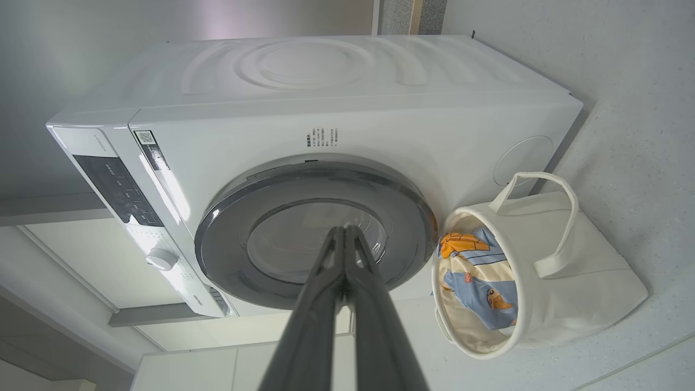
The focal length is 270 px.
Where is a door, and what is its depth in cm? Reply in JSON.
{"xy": [228, 228], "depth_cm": 47.4}
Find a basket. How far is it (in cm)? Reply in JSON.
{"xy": [575, 282], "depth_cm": 36.2}
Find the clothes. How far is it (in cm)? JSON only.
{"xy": [478, 282], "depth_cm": 46.3}
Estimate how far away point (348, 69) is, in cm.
52.3
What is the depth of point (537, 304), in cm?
35.1
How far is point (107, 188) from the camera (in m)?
0.44
